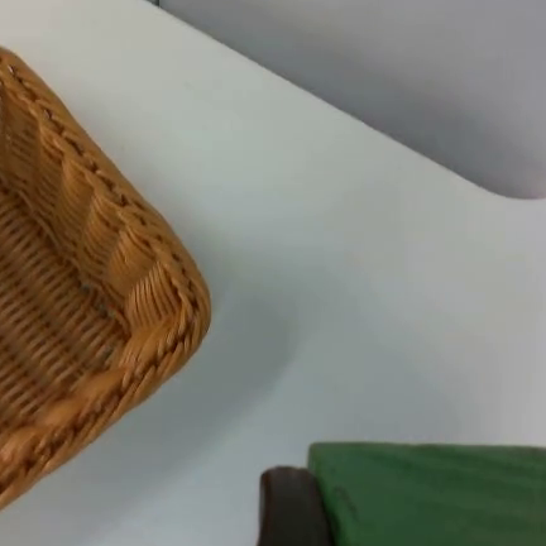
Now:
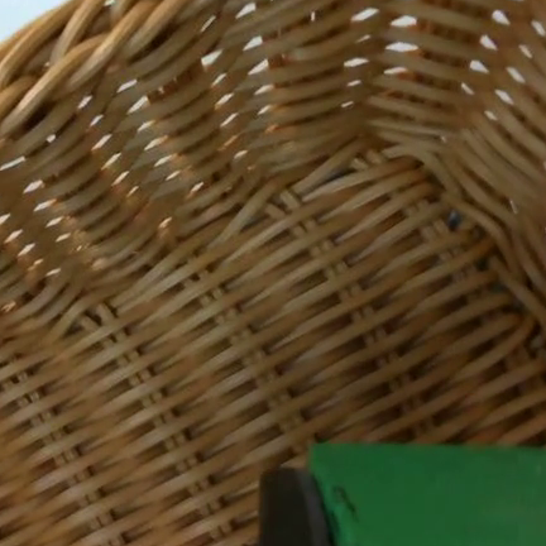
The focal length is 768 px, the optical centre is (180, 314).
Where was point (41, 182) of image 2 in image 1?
out of view
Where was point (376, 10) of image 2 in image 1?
out of view
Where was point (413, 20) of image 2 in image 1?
out of view
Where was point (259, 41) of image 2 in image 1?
out of view
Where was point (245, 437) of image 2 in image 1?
out of view
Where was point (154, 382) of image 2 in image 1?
out of view
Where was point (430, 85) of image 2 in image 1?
out of view
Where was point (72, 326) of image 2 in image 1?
out of view
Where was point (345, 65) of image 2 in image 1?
out of view
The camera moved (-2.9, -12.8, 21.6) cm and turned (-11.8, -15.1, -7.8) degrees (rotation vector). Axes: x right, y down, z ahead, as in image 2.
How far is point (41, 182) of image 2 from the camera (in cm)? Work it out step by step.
Same point in image 1: out of view, so can't triangulate
Estimated depth ≈ 14.5 cm
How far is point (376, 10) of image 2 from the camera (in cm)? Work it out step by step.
Same point in image 1: out of view, so can't triangulate
Estimated depth ≈ 14.2 cm
